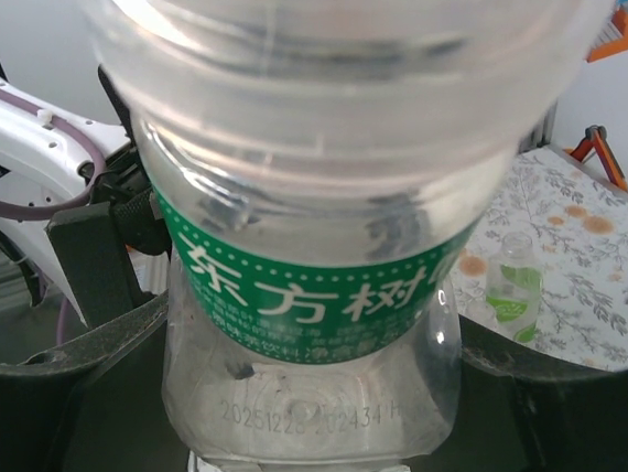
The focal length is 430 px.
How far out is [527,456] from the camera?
62 millimetres

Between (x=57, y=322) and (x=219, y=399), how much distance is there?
0.780 m

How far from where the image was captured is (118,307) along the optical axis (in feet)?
0.816

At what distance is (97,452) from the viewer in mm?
69

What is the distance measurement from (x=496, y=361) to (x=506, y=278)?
1.432 ft

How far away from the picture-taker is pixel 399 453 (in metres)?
0.093

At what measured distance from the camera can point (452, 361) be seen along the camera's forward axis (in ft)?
0.278

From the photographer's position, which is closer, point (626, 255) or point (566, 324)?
point (566, 324)

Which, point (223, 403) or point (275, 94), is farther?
point (223, 403)

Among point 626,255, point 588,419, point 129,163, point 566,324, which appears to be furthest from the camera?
point 626,255

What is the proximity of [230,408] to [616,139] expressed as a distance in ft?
2.766

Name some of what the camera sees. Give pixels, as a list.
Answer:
- labelled tea bottle (312, 281)

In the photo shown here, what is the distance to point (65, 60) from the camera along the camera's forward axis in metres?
0.622

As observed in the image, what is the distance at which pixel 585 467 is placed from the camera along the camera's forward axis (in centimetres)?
5.1

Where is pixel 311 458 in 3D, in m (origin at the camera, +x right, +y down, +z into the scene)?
(-0.001, 0.046, 0.091)

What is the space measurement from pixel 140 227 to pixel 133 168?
5.2 cm

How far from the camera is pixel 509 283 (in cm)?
47.2

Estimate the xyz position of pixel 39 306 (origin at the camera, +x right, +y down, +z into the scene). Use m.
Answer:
(-0.504, 0.129, 0.780)
